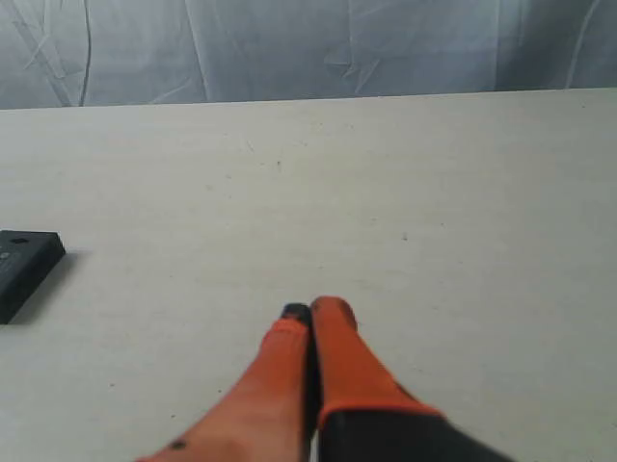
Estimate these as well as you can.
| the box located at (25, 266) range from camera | 15 in |
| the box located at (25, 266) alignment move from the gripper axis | left: 9 in; down: 4 in |
